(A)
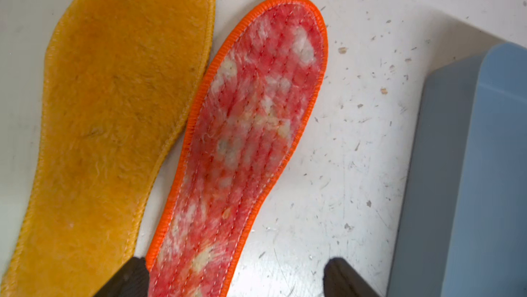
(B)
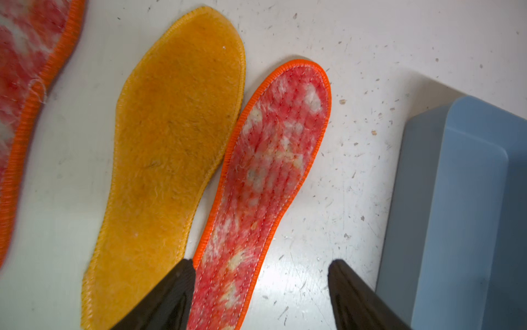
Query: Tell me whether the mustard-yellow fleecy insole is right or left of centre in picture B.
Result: left
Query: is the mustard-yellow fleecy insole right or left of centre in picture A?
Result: left
